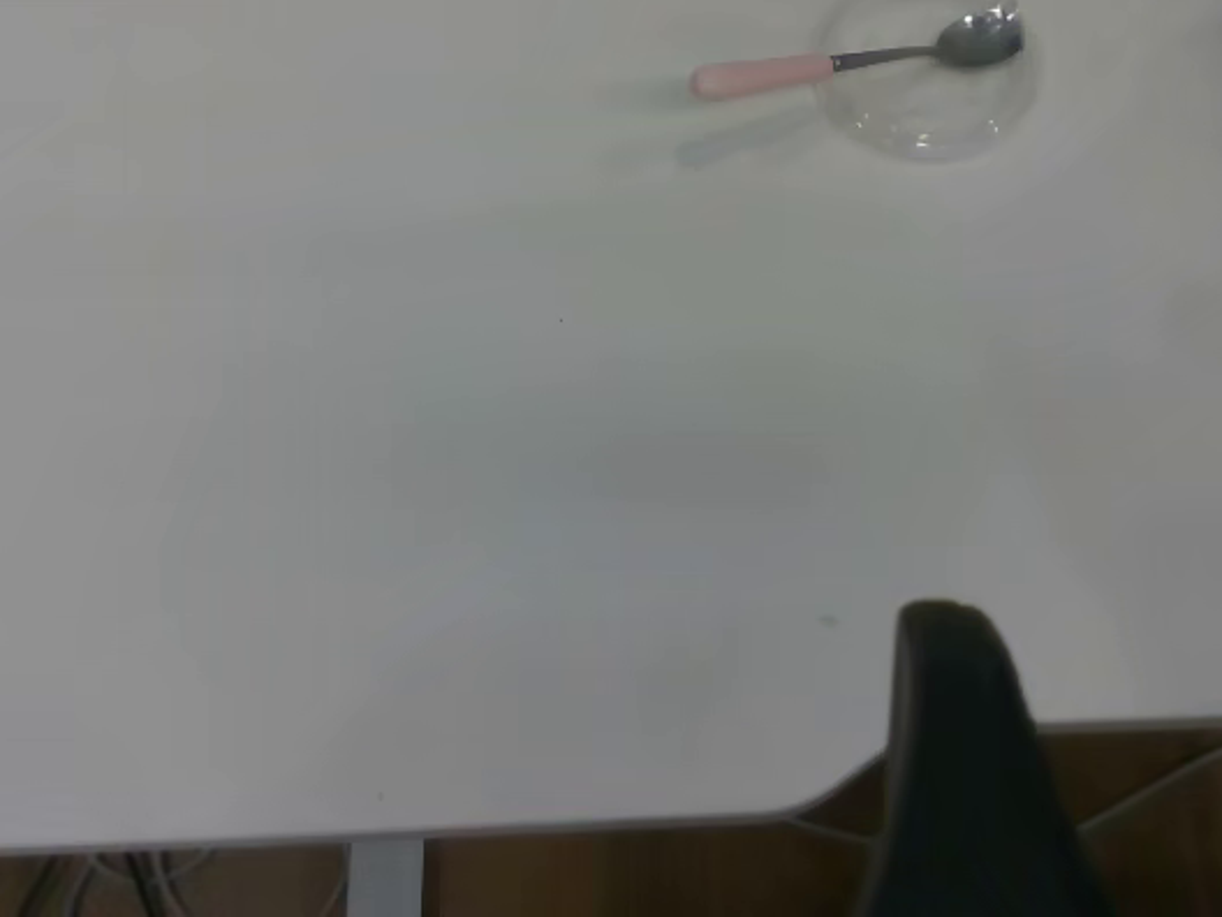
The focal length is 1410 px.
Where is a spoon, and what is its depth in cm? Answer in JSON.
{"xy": [982, 38], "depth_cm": 56.6}
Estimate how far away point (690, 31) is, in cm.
57.8
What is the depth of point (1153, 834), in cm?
118.0
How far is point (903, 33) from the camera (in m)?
0.574
